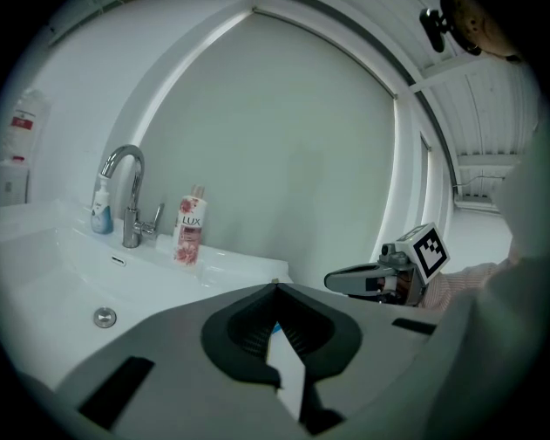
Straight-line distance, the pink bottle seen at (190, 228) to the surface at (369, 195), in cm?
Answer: 96.0 centimetres
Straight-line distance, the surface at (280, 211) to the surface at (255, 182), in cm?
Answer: 16.4 centimetres
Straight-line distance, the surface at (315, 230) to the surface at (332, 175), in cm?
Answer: 30.9 centimetres
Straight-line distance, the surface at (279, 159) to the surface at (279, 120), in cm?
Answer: 19.7 centimetres
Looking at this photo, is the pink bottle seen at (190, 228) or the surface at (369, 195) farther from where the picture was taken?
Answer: The surface at (369, 195)
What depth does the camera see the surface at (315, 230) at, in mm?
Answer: 650 millimetres
